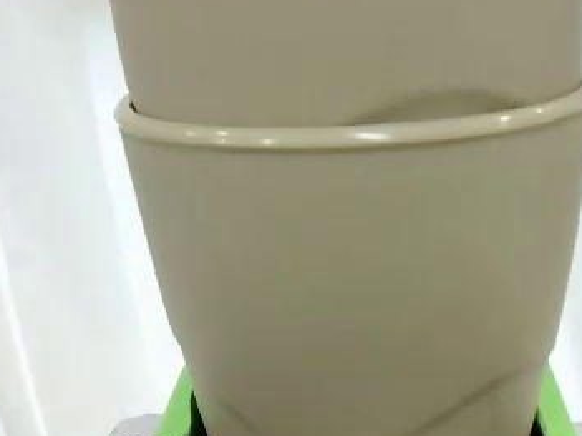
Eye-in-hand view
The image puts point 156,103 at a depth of 71 millimeters.
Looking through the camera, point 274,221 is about 67 millimeters away.
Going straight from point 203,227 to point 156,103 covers 16 millimeters.
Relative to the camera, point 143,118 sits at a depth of 73 millimeters.
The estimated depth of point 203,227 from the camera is 72 millimeters.
